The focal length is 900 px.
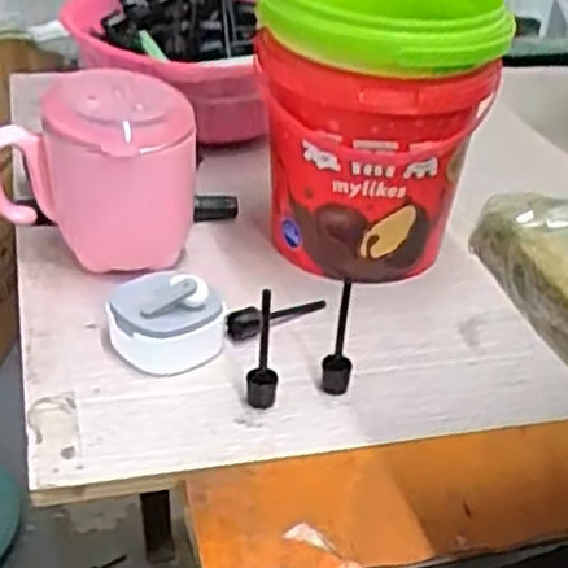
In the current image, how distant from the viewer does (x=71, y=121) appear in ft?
1.587

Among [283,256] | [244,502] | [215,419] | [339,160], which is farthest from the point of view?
[283,256]

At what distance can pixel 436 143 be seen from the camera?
492 millimetres

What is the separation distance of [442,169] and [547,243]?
21.2 centimetres

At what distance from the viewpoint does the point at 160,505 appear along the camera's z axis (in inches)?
47.65

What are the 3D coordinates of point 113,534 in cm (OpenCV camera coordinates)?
(-25.1, 36.9, 131.2)

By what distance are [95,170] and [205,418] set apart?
0.505 feet

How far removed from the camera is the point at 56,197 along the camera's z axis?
516 millimetres

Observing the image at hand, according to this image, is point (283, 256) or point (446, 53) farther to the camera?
point (283, 256)

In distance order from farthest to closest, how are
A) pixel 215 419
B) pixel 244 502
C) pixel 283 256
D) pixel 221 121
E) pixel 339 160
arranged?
1. pixel 221 121
2. pixel 283 256
3. pixel 339 160
4. pixel 215 419
5. pixel 244 502

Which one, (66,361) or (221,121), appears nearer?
(66,361)

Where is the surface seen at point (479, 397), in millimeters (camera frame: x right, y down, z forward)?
(100, 58, 453)

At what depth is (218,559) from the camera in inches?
13.89

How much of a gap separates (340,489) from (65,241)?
247mm

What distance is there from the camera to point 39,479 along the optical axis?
39.0cm

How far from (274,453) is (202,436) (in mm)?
35

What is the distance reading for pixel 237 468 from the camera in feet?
1.315

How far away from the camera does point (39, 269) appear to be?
539mm

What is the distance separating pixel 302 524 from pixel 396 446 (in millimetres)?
73

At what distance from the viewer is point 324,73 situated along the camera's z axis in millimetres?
473

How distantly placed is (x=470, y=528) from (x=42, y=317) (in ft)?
0.842

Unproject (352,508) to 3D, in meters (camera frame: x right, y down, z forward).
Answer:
(0.029, 0.097, 0.379)
